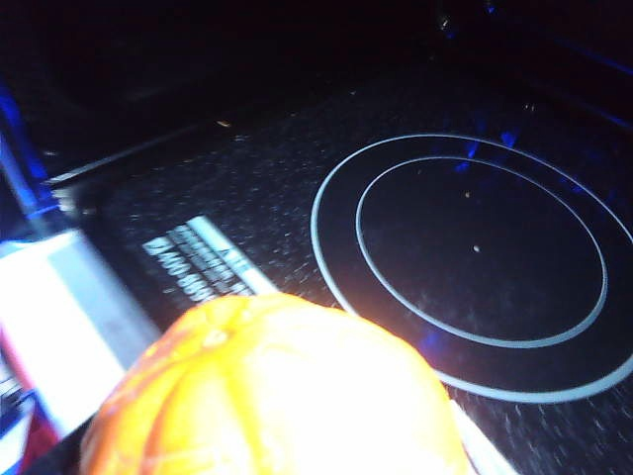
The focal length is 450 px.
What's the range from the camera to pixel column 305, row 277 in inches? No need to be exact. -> 7
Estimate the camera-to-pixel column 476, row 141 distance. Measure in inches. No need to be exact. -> 11
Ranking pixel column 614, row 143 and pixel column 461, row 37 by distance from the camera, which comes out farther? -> pixel column 461, row 37
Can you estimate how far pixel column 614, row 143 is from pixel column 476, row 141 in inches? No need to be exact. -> 4
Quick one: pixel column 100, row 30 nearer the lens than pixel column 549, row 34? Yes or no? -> Yes.
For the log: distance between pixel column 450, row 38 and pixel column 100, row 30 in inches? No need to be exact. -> 11
